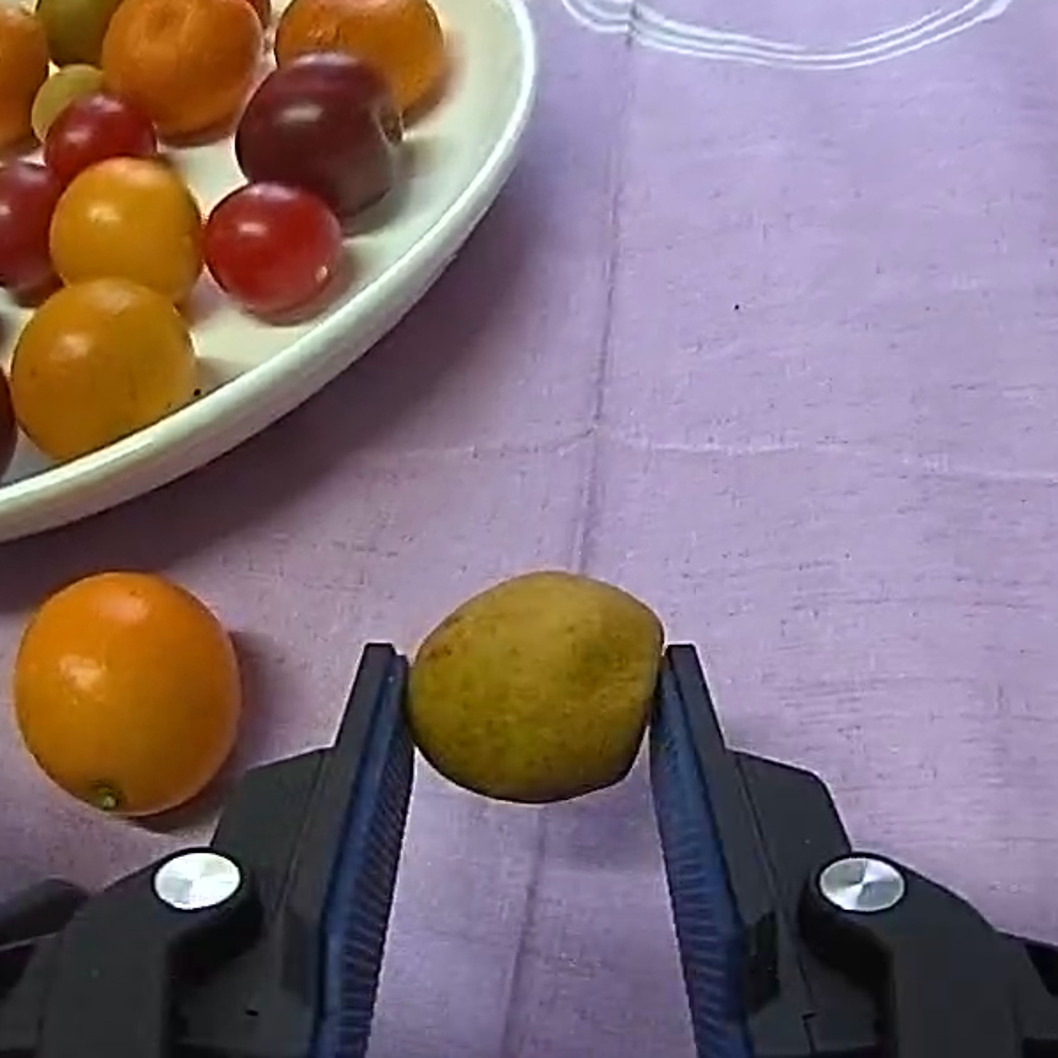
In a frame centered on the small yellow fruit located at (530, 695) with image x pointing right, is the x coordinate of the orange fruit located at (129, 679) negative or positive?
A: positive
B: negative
B
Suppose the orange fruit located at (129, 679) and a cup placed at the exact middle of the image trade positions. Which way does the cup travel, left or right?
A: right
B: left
B
